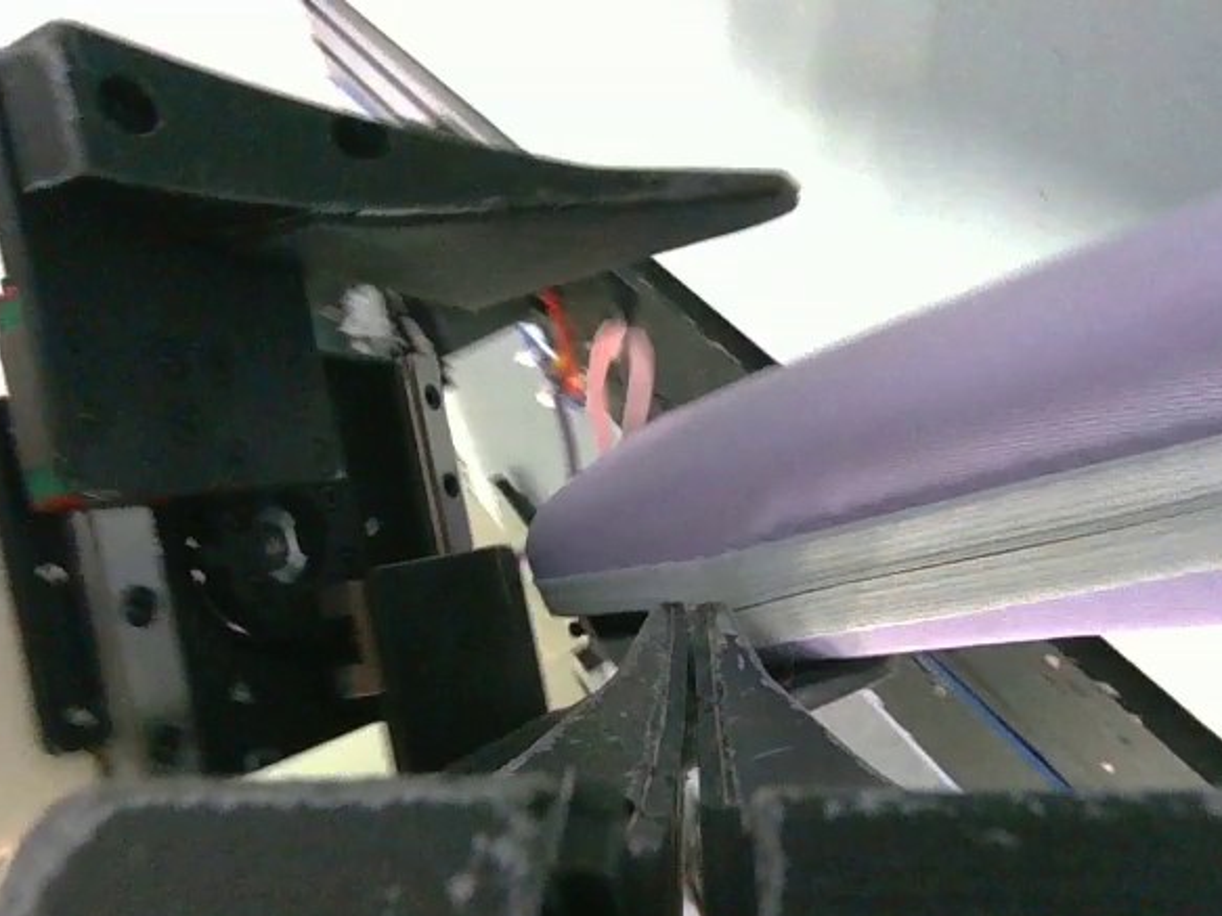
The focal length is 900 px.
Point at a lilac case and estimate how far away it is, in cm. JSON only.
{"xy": [1214, 428], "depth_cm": 10.8}
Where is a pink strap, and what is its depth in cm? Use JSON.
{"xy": [617, 340], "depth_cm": 42.8}
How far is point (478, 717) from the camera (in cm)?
18.1
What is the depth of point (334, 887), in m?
0.03
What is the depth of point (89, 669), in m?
0.13
